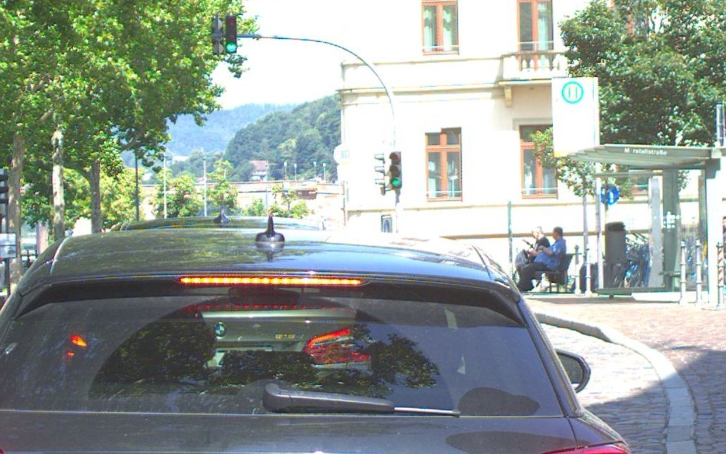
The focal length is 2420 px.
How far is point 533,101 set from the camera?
2709 inches

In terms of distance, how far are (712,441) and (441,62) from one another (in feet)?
177

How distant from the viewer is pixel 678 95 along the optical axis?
43.4 metres

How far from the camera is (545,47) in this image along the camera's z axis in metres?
69.1

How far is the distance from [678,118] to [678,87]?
73 cm

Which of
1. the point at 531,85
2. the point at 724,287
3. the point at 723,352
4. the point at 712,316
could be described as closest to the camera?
the point at 723,352

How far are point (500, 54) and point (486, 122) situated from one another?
1951 mm

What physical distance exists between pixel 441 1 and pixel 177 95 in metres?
13.2

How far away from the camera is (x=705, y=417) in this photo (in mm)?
17438

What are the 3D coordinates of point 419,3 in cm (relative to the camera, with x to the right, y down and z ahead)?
(162, -630, 6922)

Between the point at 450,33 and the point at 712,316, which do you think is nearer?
the point at 712,316

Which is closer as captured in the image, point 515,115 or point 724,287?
point 724,287

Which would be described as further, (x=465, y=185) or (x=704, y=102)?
(x=465, y=185)

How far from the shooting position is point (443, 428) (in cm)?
502

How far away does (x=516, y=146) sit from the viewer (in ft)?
226

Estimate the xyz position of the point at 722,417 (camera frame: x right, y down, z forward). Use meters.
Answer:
(2.56, 1.35, 17.35)

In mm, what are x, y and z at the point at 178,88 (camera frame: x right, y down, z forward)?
(-6041, -4495, 79245)

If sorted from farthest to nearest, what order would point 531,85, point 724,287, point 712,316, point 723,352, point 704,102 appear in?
point 531,85 > point 704,102 > point 724,287 > point 712,316 > point 723,352

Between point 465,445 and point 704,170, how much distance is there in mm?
31768

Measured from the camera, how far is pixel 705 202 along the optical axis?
131ft

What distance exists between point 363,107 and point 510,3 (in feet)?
16.9

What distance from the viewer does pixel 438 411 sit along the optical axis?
5.30 m

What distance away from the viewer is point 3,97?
7089 centimetres
